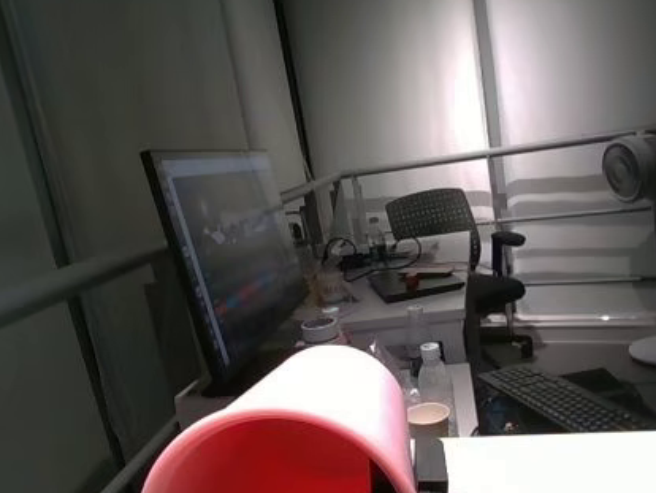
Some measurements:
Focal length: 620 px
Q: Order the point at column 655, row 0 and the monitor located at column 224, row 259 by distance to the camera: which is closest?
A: the monitor located at column 224, row 259
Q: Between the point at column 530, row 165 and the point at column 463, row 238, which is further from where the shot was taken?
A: the point at column 530, row 165
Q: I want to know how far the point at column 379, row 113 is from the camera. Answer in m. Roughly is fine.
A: 3.0 metres
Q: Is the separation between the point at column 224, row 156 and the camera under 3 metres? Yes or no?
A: yes
